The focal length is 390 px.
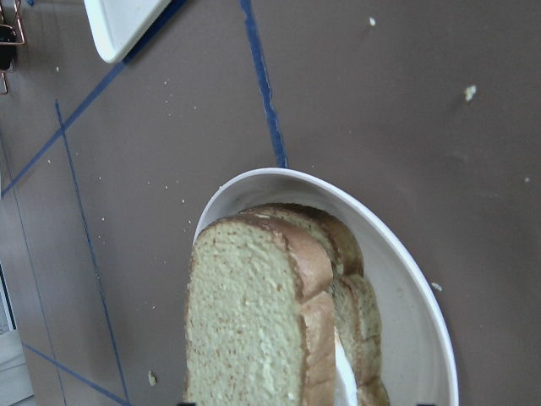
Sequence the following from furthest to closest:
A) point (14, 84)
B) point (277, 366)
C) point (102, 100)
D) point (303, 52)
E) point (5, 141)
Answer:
point (5, 141)
point (14, 84)
point (102, 100)
point (303, 52)
point (277, 366)

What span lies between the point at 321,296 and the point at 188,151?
195mm

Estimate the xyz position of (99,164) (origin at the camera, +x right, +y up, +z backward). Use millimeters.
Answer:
(-208, 45, -472)

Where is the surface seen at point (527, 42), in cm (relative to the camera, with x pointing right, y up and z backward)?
(9.7, 6.0, -14.7)

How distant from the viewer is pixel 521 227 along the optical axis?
16.0cm

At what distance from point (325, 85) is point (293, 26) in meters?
0.04

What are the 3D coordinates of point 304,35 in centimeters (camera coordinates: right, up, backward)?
(1.9, 9.4, -22.1)

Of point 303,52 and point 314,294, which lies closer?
point 314,294

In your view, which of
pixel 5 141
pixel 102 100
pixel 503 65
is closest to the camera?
pixel 503 65

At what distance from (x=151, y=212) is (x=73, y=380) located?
22.24 inches

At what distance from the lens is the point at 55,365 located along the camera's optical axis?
86.0cm

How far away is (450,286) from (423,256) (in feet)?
0.06

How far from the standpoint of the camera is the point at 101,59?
414mm

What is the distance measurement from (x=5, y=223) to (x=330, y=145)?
1036mm

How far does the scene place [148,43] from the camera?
0.34 meters

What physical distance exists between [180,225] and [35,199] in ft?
1.69

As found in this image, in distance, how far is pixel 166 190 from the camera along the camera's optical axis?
1.198 feet

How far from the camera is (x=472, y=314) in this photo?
18.1 centimetres

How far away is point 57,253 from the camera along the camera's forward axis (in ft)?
2.24

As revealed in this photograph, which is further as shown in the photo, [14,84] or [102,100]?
[14,84]

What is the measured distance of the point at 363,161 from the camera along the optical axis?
0.21m

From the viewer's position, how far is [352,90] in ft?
0.67

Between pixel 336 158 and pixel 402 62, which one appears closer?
pixel 402 62
